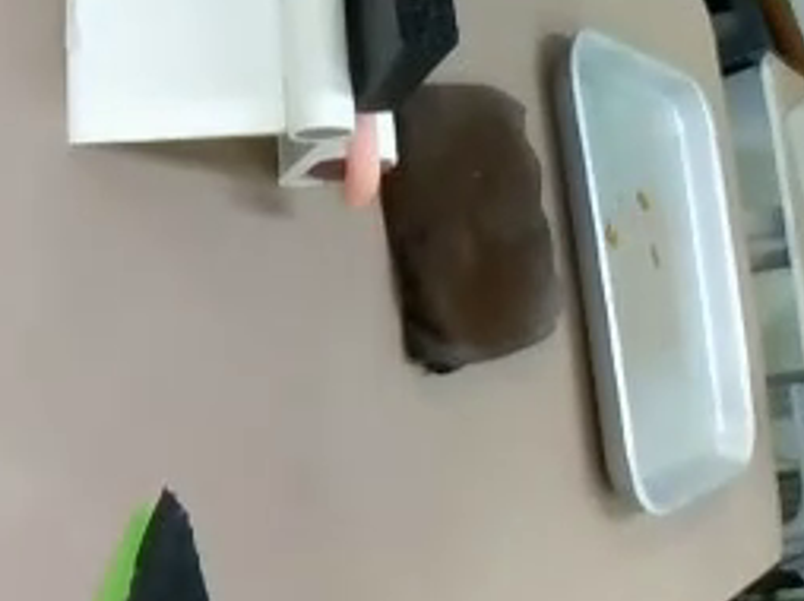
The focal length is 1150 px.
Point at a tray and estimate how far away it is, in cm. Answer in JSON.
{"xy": [656, 251], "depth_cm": 92.5}
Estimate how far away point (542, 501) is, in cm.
69.0
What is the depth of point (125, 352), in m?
0.437
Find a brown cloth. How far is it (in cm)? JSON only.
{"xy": [466, 219], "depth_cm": 65.7}
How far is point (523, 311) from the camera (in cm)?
68.2
